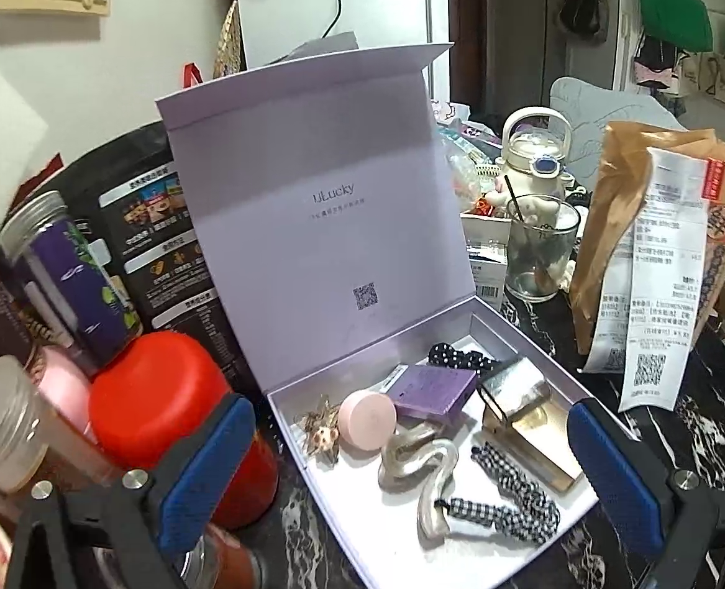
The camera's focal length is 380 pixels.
<question>Tell me if the point at x=230, y=350 is farther away than the point at x=558, y=569.
[1] Yes
[2] No</question>
<answer>1</answer>
<question>Work out how far the point at x=663, y=138 is from the camera's viewpoint.
[1] 48.3 cm
[2] 24.2 cm</question>
<answer>2</answer>
<question>How far is it from the point at x=185, y=30 over to the point at x=565, y=480?
[1] 194.8 cm
[2] 94.1 cm</question>
<answer>2</answer>
<question>Is the point at x=565, y=480 in excess of 15 cm from the lens?
[1] Yes
[2] No</question>
<answer>1</answer>
